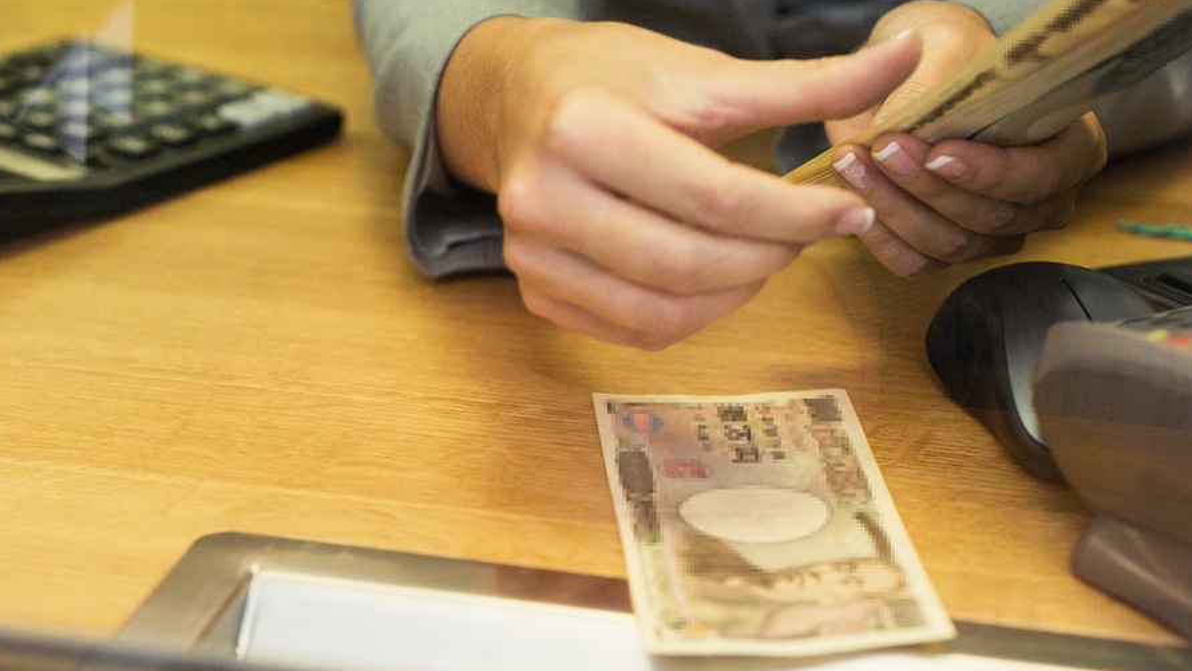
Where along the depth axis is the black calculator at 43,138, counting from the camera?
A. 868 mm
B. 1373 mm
A
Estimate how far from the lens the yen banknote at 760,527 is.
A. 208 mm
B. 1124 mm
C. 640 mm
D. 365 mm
C
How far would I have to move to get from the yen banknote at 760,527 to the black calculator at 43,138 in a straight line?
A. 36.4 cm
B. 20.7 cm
A
